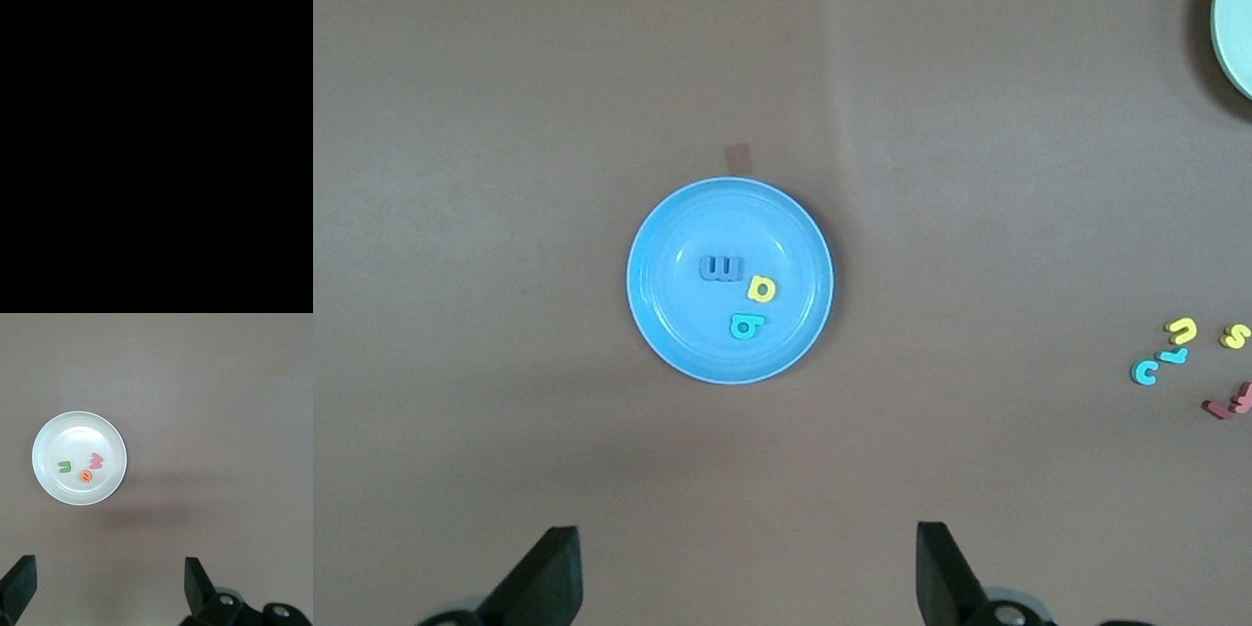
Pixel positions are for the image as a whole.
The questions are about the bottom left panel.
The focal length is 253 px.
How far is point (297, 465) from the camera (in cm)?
55.5
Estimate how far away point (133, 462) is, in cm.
55.4
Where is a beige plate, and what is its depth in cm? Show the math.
Pixel: (62, 436)
Endpoints: (32, 458), (126, 458)
Span in the image = 126 - 32 = 94 px
Real span ≈ 19.9 cm
Distance = focal length × real span / span in the image = 253 × 19.9 / 94 = 53.6 cm
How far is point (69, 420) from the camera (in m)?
0.533
